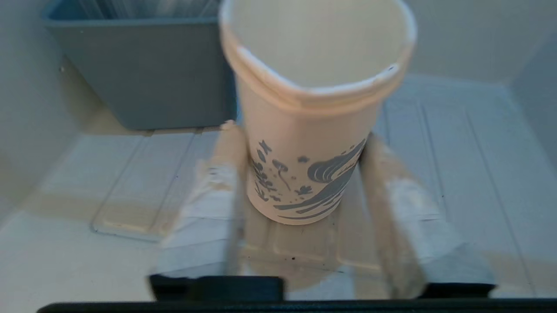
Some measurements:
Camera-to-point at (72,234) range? 225 mm
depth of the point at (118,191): 248 mm
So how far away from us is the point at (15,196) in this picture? 230 mm
